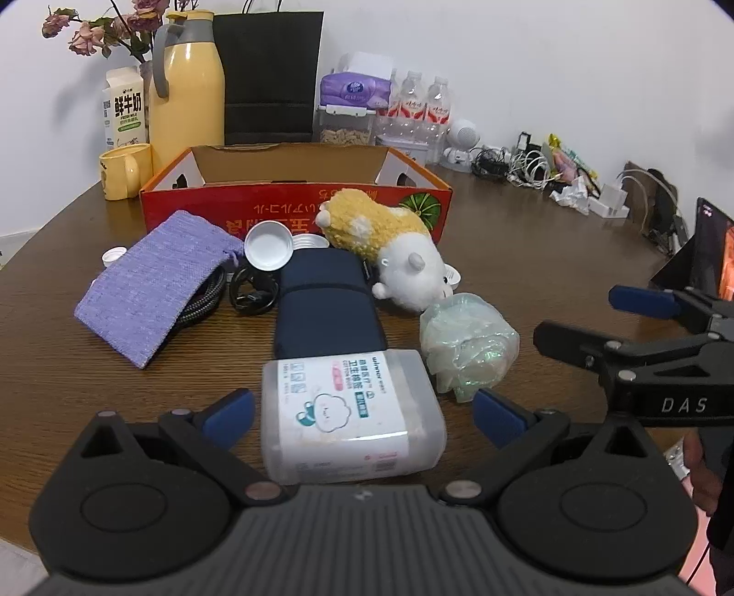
> Which is closer: pixel <218, 251>, pixel <303, 188>?
Pixel <218, 251> is nearer.
> Depth comparison between pixel <113, 529> and pixel <432, 129>: which is farther?
Pixel <432, 129>, by depth.
> What distance is pixel <367, 459> from the camera at?
14.0 cm.
> Measured from the camera, is pixel <298, 170> farther than pixel <228, 321>?
Yes.
> how far apart pixel <432, 129> and pixel <298, 170>
Close to 38.7 cm.
> I'm wondering how far pixel <113, 529> is from pixel <228, 321>.
It comes to 22.1 cm.
